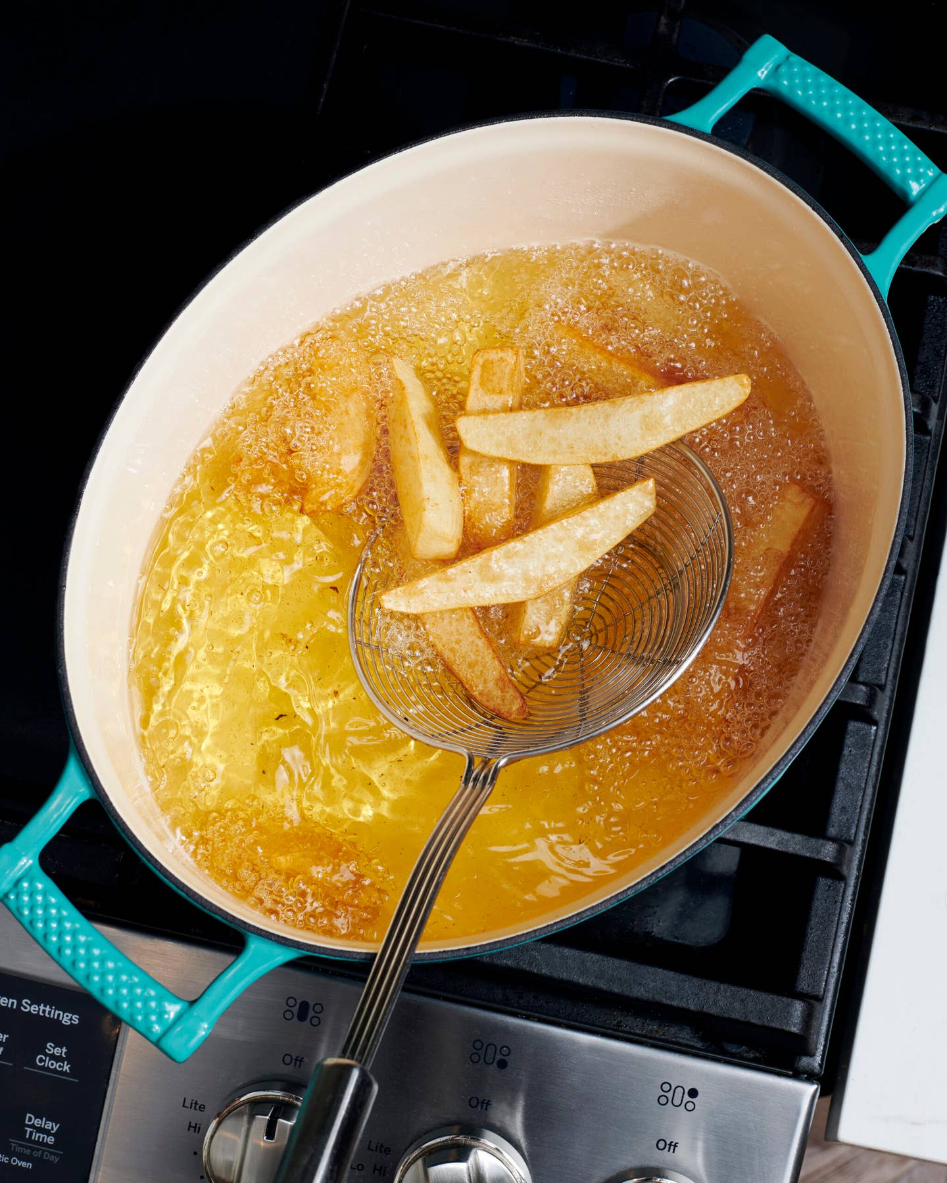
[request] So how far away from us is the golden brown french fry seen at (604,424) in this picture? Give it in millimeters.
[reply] 444
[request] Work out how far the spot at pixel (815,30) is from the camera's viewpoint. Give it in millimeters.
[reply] 544
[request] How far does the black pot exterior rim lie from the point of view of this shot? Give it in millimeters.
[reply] 401
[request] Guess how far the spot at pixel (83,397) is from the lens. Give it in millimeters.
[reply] 522
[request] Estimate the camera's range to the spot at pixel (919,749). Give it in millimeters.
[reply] 457
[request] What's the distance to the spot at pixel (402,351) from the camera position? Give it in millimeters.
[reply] 513
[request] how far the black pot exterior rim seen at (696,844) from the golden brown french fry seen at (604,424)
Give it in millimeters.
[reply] 147
